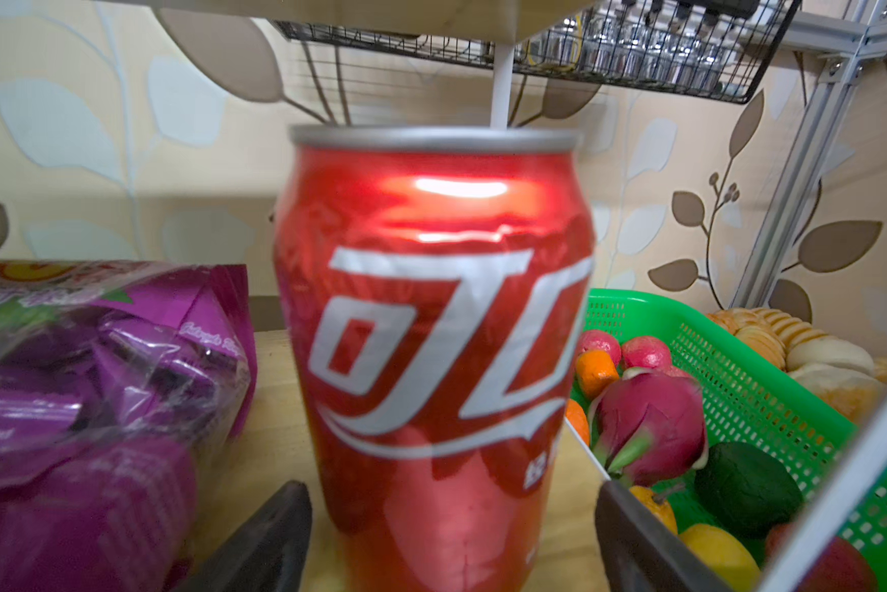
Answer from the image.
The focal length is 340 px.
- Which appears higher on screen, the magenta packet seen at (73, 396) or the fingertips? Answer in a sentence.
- The magenta packet seen at (73, 396) is higher in the shot.
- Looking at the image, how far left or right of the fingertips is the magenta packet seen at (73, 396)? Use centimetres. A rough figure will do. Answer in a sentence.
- Laterally, the magenta packet seen at (73, 396) lies away from the gripper tips by 11 cm to the left.
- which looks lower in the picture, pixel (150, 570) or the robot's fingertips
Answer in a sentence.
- Pixel (150, 570) is lower in the picture.
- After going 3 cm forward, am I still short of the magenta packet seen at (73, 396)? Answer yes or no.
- no
